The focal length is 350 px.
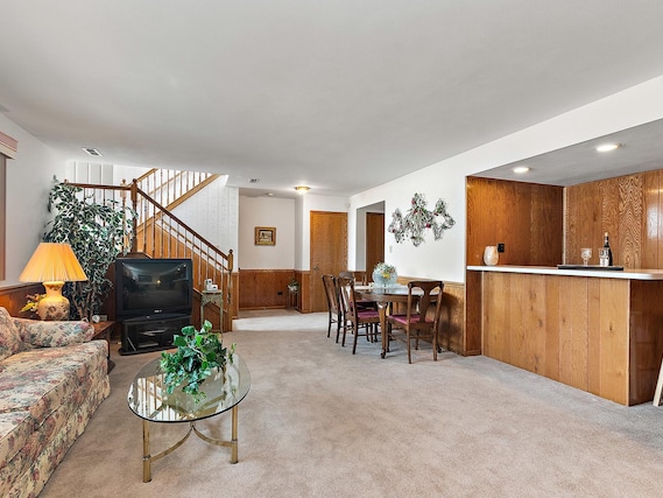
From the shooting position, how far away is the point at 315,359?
3825 millimetres

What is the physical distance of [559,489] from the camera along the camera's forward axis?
1.73 m

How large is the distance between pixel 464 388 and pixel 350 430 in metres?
1.30

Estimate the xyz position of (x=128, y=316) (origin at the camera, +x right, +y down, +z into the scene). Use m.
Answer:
(-2.43, 0.81, 4.11)

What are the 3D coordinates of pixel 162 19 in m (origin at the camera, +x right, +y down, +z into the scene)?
(-0.86, -1.16, 1.74)

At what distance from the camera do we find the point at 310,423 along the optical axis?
236cm

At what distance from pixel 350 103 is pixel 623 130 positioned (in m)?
1.99

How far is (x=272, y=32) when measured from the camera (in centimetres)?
185

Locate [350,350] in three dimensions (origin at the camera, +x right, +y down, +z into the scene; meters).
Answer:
(0.23, 1.24, 4.23)

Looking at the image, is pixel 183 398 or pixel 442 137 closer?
pixel 183 398

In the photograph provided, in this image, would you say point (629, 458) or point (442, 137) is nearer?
point (629, 458)

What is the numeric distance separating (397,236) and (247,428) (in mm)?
3765

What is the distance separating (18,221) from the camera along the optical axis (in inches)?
132

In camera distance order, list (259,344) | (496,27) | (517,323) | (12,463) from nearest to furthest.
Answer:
(12,463) → (496,27) → (517,323) → (259,344)

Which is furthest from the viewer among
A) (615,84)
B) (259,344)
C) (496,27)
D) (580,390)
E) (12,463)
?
(259,344)

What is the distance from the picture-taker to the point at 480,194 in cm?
411

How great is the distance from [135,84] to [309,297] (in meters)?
5.06

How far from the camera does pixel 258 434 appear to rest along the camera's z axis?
2.21 metres

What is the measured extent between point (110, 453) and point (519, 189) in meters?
4.73

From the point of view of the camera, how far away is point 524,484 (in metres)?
1.76

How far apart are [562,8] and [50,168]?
4998mm

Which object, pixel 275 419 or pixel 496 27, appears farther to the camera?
pixel 275 419

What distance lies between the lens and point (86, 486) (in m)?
1.70
